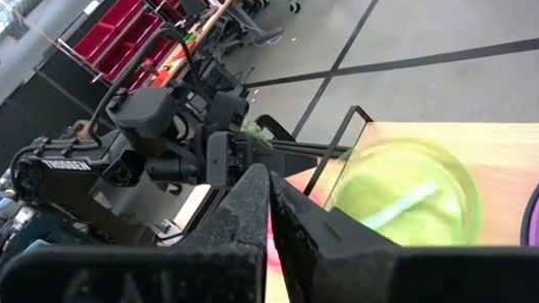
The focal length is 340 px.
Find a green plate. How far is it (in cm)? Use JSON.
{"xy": [399, 167], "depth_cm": 35.6}
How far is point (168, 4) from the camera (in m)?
4.258
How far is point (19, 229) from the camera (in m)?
2.357
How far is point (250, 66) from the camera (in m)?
3.638
